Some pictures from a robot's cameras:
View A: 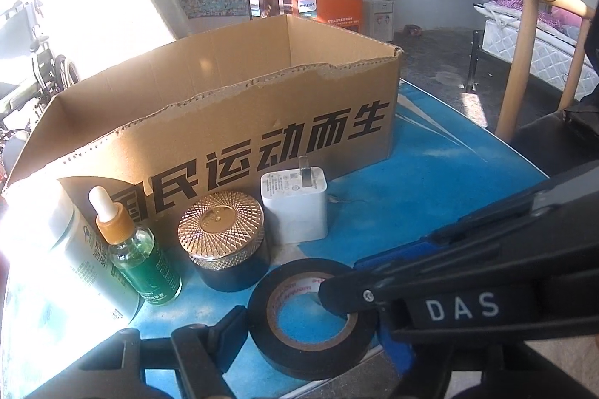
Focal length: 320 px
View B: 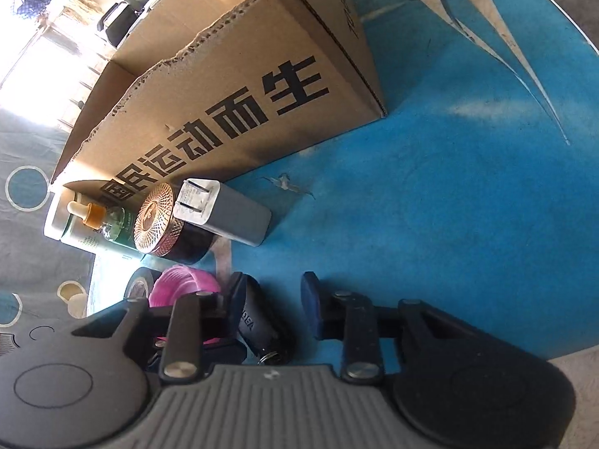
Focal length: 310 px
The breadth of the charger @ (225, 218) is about 29 mm.
